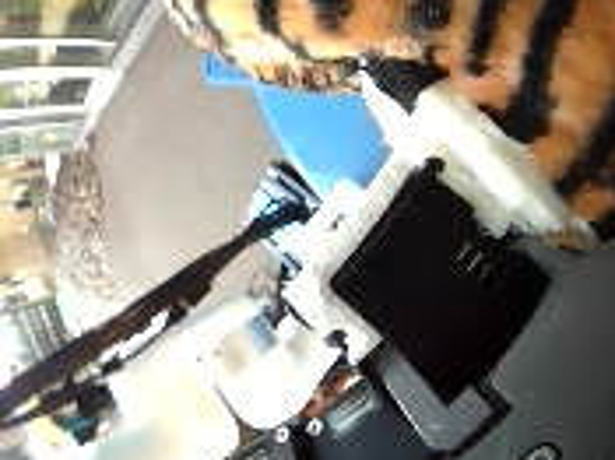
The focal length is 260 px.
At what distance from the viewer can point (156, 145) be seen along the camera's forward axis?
2095 millimetres

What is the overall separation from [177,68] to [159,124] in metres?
0.564

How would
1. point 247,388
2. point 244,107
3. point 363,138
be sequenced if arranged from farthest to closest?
point 244,107 > point 363,138 > point 247,388

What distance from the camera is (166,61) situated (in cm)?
168.3

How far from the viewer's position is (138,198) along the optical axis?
8.511ft

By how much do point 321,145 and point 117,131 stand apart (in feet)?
10.771

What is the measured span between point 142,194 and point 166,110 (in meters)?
1.133

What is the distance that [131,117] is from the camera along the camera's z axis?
2.240 m

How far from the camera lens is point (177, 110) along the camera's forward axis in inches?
70.19

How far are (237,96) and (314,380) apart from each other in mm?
1550

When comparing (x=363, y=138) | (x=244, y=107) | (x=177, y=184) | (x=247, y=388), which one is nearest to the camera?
(x=247, y=388)

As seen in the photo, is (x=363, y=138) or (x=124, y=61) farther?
(x=124, y=61)

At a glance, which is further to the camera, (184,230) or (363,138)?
(184,230)

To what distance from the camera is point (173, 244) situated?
7.783 ft

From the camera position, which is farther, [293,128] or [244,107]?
[244,107]

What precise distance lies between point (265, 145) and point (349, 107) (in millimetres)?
1141

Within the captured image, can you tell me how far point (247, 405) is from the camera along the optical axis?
0.285 metres

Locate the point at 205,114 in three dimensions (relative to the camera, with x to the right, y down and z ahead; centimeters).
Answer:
(-67.7, -80.4, 163.4)

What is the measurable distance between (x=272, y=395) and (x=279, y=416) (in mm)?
29

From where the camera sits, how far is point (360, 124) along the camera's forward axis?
0.401m

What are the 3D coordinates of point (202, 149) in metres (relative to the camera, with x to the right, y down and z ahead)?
(-0.745, -0.583, 1.762)

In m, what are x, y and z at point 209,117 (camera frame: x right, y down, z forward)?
(-0.646, -0.770, 1.628)

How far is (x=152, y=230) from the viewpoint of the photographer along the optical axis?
2592 mm
